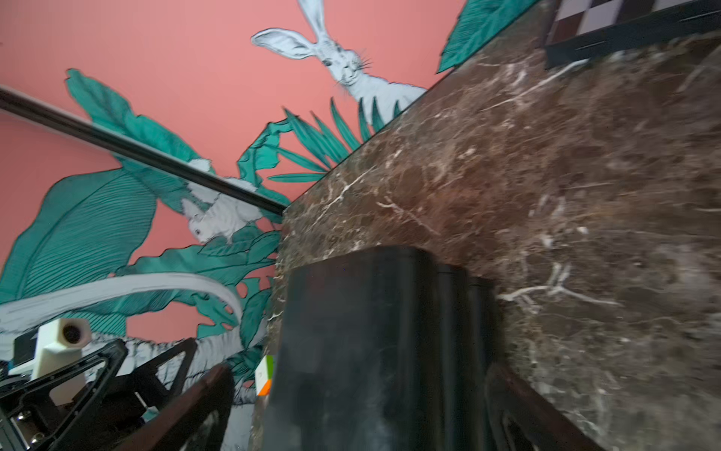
| approach-axis distance from the gripper tips to the chessboard case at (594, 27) (cm) | 26.3 |
| the chessboard case offset left or right of the fingertips (cm) | right: 24.5 |
| gripper line to the chessboard case, vertical (wrist cam) (cm) | up: 14.9 |
